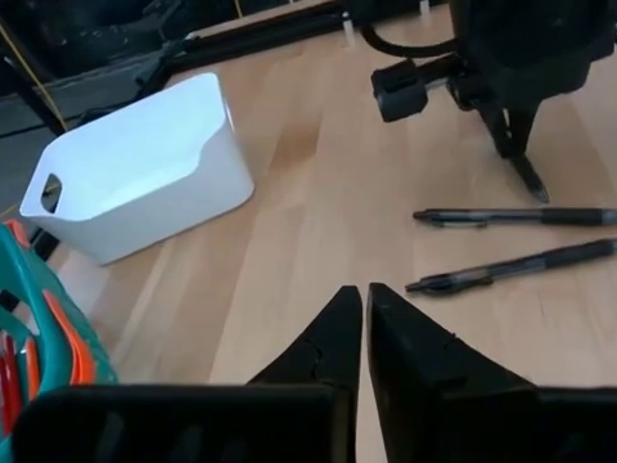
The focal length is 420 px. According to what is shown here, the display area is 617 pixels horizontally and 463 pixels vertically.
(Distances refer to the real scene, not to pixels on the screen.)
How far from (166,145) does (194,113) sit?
5.2 centimetres

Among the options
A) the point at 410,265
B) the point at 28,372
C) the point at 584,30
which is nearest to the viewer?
the point at 584,30

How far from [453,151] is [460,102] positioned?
0.07m

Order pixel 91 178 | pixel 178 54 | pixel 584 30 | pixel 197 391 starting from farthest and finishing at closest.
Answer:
1. pixel 178 54
2. pixel 91 178
3. pixel 584 30
4. pixel 197 391

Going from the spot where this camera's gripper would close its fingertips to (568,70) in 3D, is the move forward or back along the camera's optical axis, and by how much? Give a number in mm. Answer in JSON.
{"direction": "forward", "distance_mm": 107}

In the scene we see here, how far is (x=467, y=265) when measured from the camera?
0.28 m

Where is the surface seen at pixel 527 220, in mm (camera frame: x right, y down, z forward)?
(153, -8, 286)

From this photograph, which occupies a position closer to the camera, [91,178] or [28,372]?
[28,372]

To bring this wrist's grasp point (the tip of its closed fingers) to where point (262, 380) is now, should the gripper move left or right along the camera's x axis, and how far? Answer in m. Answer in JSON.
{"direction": "left", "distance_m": 0.020}

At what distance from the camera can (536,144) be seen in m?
0.34

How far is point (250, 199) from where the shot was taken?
406 millimetres

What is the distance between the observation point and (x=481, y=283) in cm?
26.6

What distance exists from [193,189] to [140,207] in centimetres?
4.8

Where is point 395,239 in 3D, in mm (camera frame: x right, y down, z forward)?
(66, 6, 315)

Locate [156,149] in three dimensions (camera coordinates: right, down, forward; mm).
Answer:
(-171, -92, 474)

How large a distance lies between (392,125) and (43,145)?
325.9 centimetres

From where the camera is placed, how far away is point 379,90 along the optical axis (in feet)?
0.99

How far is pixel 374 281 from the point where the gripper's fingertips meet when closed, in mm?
191

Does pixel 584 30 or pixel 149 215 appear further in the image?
pixel 149 215

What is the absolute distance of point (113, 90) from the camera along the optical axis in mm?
3083

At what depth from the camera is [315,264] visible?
324 millimetres

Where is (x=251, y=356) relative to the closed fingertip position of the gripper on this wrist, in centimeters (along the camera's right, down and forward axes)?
(-5.2, 6.6, 17.7)

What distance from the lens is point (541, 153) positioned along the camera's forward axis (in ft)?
1.08

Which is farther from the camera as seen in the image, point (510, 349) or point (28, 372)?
point (28, 372)

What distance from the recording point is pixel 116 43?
10.222 ft

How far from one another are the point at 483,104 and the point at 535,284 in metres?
0.14

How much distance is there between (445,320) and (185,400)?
0.25 metres
